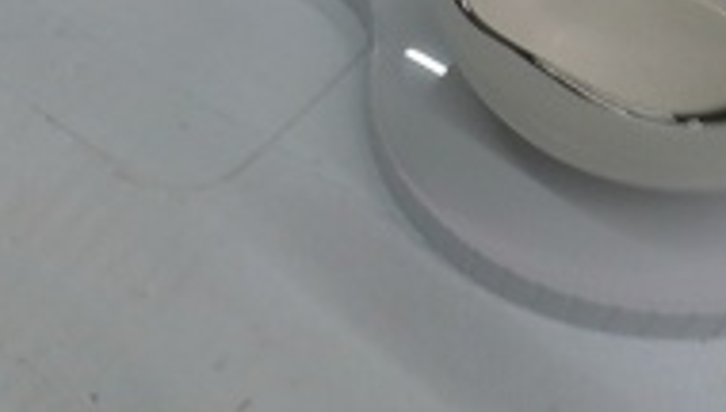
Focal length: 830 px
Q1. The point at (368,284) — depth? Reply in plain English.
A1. 25.4 cm.

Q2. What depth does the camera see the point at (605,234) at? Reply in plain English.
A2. That's 25.1 cm.

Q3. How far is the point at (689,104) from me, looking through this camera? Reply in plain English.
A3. 27.2 cm, roughly.

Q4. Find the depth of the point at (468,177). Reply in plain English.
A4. About 26.2 cm from the camera.

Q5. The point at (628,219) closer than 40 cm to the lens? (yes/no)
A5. Yes.

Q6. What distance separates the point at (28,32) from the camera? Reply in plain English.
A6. That's 31.2 cm.

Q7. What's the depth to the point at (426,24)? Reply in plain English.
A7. The point at (426,24) sits about 29.7 cm away.

